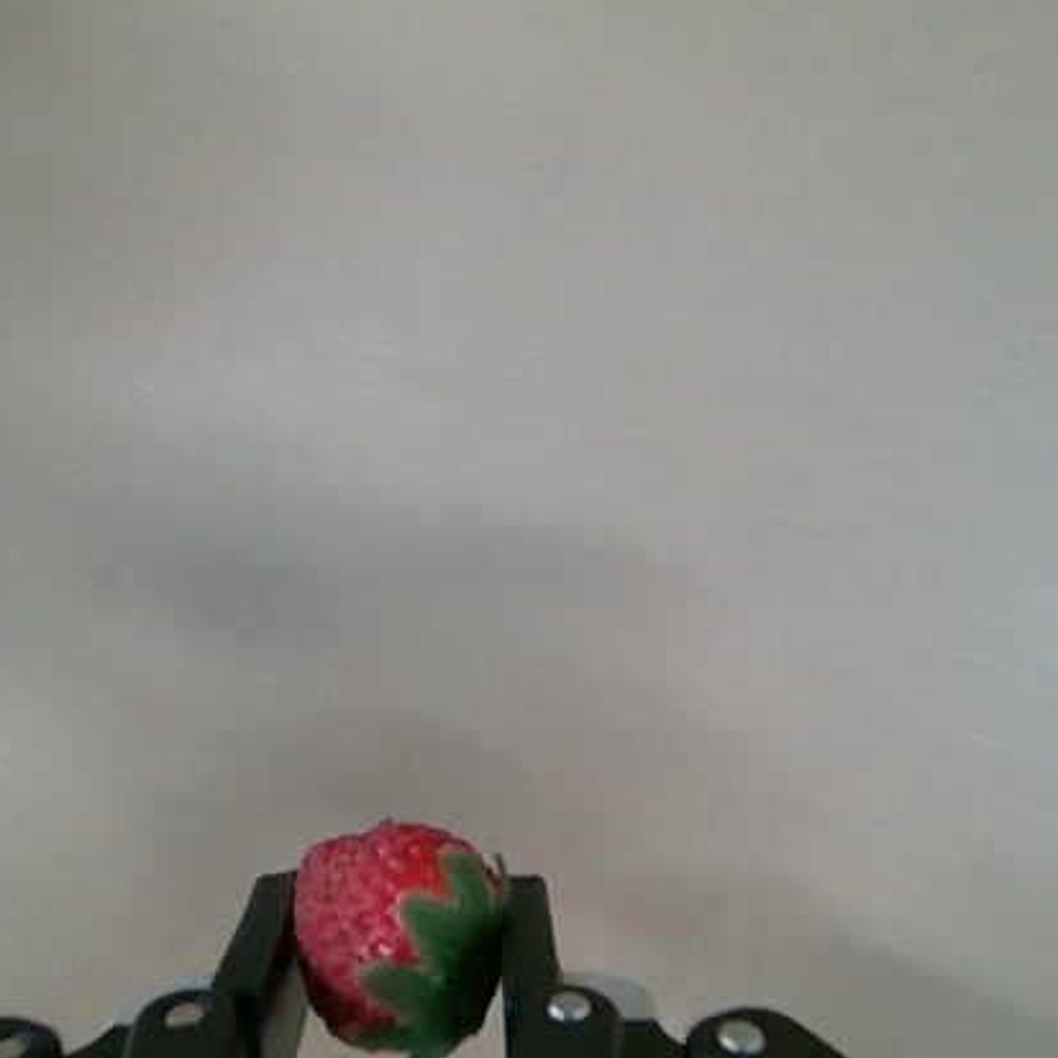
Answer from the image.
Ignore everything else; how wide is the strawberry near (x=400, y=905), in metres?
0.028 m.
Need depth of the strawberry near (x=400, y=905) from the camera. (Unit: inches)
5.1 in.
